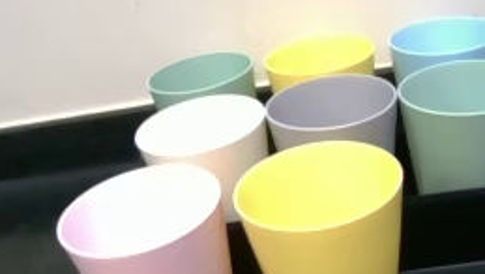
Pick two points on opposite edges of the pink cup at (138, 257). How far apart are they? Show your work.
True size ≈ 6.9 cm
Endpoints: (76, 266), (227, 245)
Size in the image = √((227 - 76)² + (266 - 245)²) = 152 px
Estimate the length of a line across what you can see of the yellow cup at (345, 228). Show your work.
True size ≈ 6.7 cm
Endpoints: (249, 241), (399, 222)
Size in the image = √((399 - 249)² + (241 - 222)²) = 151 px
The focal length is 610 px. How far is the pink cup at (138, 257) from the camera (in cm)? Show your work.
Depth = focal length · true size / size in the image = 610 · 6.9 / 152 = 27.7 cm
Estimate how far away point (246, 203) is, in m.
0.29
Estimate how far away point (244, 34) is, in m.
0.48
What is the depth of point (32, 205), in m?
0.50
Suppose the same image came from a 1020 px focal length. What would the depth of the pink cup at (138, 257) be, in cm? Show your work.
Depth = focal length · true size / size in the image = 1020 · 6.9 / 152 = 46.3 cm
